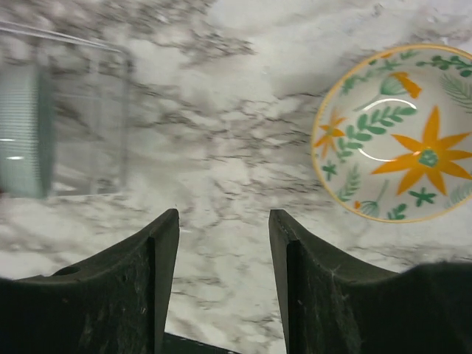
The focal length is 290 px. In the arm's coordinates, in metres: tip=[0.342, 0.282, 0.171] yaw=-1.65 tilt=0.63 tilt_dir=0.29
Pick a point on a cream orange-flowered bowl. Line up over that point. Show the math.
Cream orange-flowered bowl: pixel (392, 136)
Where the gripper would land: (266, 153)
Gap right in the picture ≈ 0.106 m
Gap up in the picture ≈ 0.024 m
Picture right, in the arm's axes = (cos(yaw), sin(yaw)) = (cos(-1.65), sin(-1.65)) = (-0.079, -0.997)
Picture up, in the arm's axes = (-sin(yaw), cos(yaw)) = (0.997, -0.079)
Move = gap right × picture right + gap up × picture up = 0.106 × (-0.079, -0.997) + 0.024 × (0.997, -0.079) = (0.016, -0.108) m
New position = tip + move = (0.342, 0.282) + (0.016, -0.108) = (0.358, 0.174) m
Length of the move = √(0.016² + (-0.108)²) = 0.109 m
Lined up already (within 0.02 m)? 0.109 ≥ 0.02, so no
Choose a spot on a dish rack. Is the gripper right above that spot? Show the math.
Dish rack: pixel (89, 70)
Where the gripper would land: (266, 153)
Gap right in the picture ≈ -0.187 m
Gap up in the picture ≈ 0.080 m
Picture right, in the arm's axes = (cos(yaw), sin(yaw)) = (cos(-1.65), sin(-1.65)) = (-0.079, -0.997)
Picture up, in the arm's axes = (-sin(yaw), cos(yaw)) = (0.997, -0.079)
Move = gap right × picture right + gap up × picture up = -0.187 × (-0.079, -0.997) + 0.080 × (0.997, -0.079) = (0.095, 0.180) m
New position = tip + move = (0.342, 0.282) + (0.095, 0.180) = (0.437, 0.462) m
Length of the move = √(0.095² + 0.180²) = 0.204 m
Lined up (within 0.02 m)? 0.204 ≥ 0.02, so no
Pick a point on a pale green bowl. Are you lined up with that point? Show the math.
Pale green bowl: pixel (26, 106)
Where the gripper would land: (266, 153)
Gap right in the picture ≈ -0.147 m
Gap up in the picture ≈ 0.050 m
Picture right, in the arm's axes = (cos(yaw), sin(yaw)) = (cos(-1.65), sin(-1.65)) = (-0.079, -0.997)
Picture up, in the arm's axes = (-sin(yaw), cos(yaw)) = (0.997, -0.079)
Move = gap right × picture right + gap up × picture up = -0.147 × (-0.079, -0.997) + 0.050 × (0.997, -0.079) = (0.061, 0.143) m
New position = tip + move = (0.342, 0.282) + (0.061, 0.143) = (0.403, 0.425) m
Length of the move = √(0.061² + 0.143²) = 0.155 m
Lined up (within 0.02 m)? 0.155 ≥ 0.02, so no
